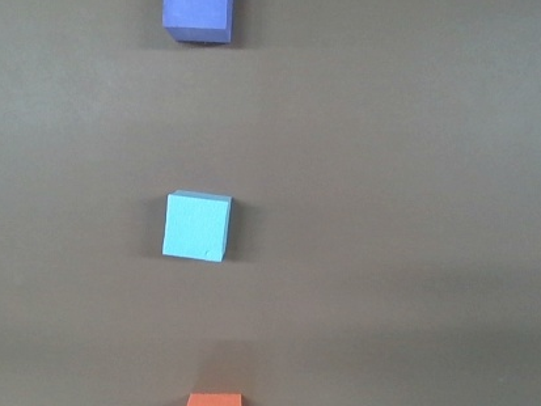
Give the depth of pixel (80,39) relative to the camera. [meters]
0.523 m
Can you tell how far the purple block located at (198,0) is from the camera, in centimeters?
47.0 cm
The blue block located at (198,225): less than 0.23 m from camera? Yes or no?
no
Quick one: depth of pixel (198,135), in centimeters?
53.6 cm
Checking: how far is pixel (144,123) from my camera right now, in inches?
21.0 in
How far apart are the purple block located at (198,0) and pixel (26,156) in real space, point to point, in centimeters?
24.7 cm
